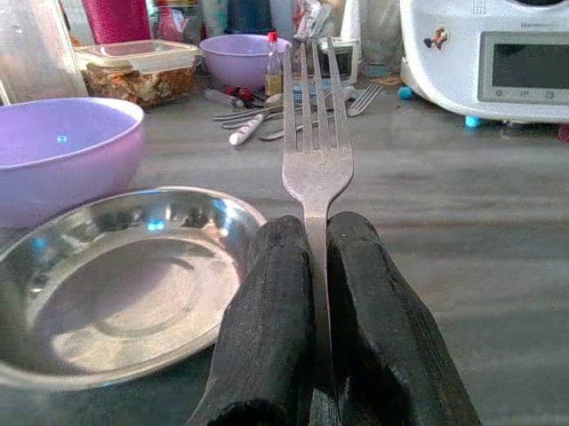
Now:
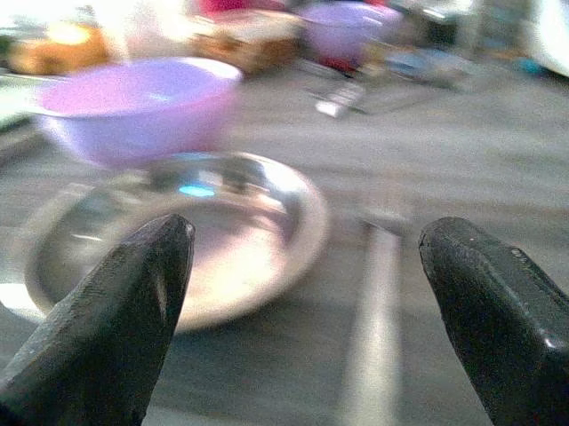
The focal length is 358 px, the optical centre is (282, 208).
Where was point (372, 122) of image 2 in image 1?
[275, 149]
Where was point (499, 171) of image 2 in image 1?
[383, 189]
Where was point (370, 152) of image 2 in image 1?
[275, 179]
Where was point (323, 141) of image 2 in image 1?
[231, 171]
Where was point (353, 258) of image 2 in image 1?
hidden
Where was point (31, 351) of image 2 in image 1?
on the gripper
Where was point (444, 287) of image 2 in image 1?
on the gripper
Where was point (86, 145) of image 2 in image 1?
out of view
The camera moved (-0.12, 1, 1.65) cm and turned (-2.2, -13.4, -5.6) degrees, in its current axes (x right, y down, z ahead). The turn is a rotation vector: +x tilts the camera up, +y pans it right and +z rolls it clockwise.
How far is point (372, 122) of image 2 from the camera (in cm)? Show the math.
Match in image 1: (275, 149)
Lens distortion: small
Without the rotation = (275, 149) rotated by (2.2, 13.4, 5.6) degrees = (367, 137)
Parallax in y = 137 − 122 = 15 px
Pixels from centre = 137 − 208 = -71 px
Depth = (focal length × move down − pixels from centre × move ahead) ÷ parallax = (358 × 1 − (-71) × 1.65) ÷ 15 = (358 − (-117.15)) ÷ 15 = 475.15 ÷ 15 = 31.7 cm
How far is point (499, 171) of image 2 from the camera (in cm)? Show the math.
Match in image 1: (383, 189)
Lens distortion: small
Without the rotation = (383, 189) rotated by (2.2, 13.4, 5.6) degrees = (484, 188)
Parallax in y = 188 − 171 = 17 px
Pixels from centre = 188 − 208 = -20 px
Depth = (focal length × move down − pixels from centre × move ahead) ÷ parallax = (358 × 1 − (-20) × 1.65) ÷ 17 = (358 − (-33)) ÷ 17 = 391 ÷ 17 = 23.0 cm
